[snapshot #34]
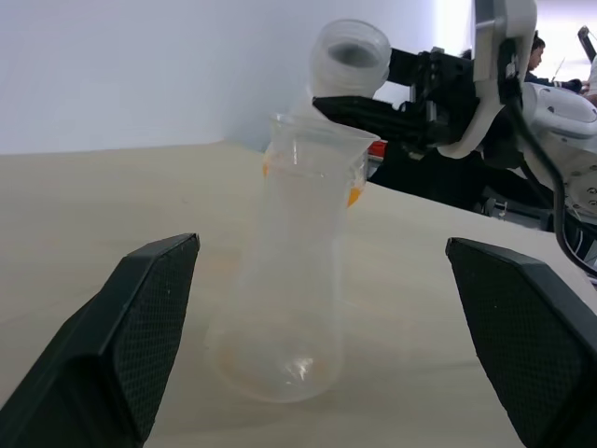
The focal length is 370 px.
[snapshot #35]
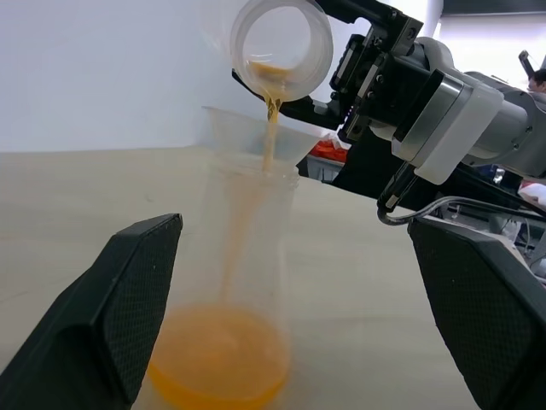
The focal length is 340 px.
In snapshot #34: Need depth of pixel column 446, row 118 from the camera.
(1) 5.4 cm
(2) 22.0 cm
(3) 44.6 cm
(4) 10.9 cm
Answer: 2
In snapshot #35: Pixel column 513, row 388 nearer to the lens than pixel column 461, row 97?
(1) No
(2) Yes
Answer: 2
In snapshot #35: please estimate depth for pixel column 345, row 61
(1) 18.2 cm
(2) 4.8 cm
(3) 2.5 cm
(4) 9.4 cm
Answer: 1
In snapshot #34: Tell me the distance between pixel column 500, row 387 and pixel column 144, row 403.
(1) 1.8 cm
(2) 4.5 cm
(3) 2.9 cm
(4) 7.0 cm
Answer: 4
